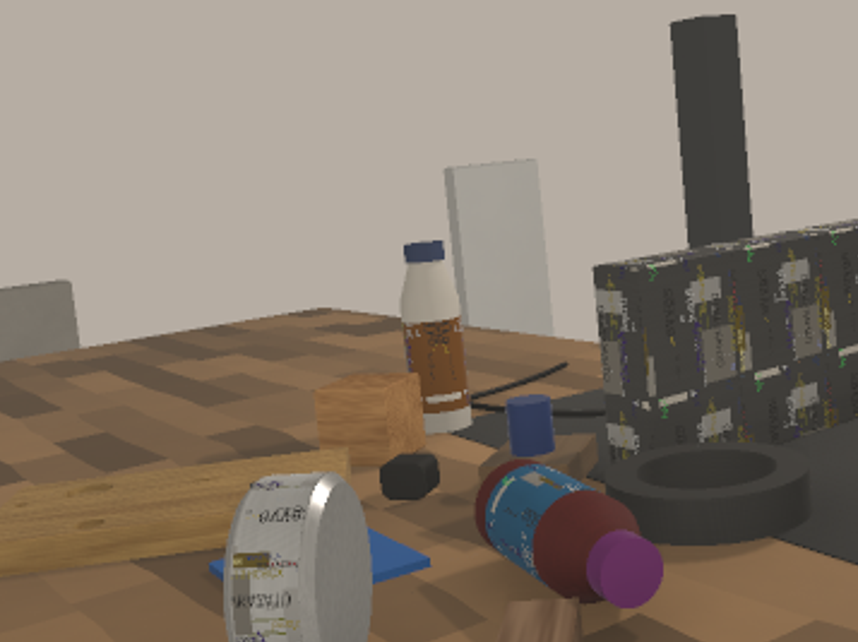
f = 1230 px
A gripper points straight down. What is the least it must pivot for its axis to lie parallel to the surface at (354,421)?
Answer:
Approx. 0°.
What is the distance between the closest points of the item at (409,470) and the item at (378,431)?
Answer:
Approx. 0.048 m.
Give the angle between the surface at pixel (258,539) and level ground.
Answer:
Approx. 48°.
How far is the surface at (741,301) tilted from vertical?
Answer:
Approx. 0°.
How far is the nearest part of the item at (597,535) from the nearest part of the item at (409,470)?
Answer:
Approx. 0.127 m.
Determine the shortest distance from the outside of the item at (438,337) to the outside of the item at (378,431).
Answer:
Approx. 0.032 m.
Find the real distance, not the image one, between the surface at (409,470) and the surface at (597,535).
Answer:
Approx. 0.238 m.
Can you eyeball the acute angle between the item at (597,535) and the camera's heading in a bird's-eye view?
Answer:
Approx. 18°.
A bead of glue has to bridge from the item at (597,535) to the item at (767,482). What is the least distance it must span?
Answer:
Approx. 0.027 m.
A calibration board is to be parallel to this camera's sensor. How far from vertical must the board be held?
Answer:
Approx. 8°.
